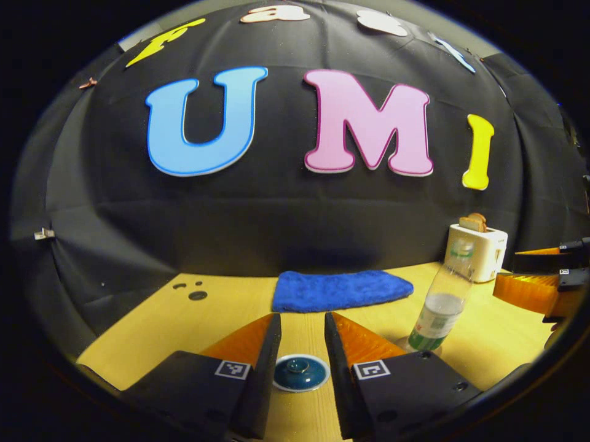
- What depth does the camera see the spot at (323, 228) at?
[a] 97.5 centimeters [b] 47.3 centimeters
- [b]
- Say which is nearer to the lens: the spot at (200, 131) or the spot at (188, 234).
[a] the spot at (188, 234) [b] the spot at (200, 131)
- [b]
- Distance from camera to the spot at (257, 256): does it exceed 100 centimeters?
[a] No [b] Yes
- [a]
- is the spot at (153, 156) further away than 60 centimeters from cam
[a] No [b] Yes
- [a]
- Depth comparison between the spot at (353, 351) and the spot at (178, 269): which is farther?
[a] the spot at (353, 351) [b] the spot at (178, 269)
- [b]
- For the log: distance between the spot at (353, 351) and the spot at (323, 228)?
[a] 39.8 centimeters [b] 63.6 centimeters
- [a]
